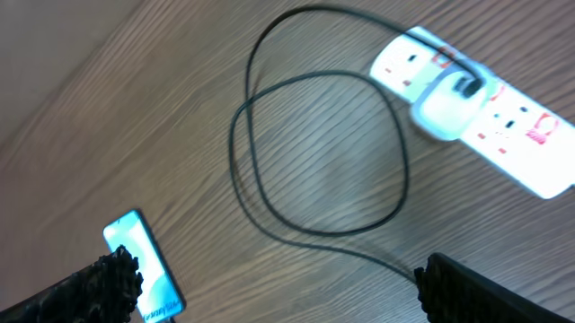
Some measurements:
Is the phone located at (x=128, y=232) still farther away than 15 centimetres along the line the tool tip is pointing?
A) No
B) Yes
B
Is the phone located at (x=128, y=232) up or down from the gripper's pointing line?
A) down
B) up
A
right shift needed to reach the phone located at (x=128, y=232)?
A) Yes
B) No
B
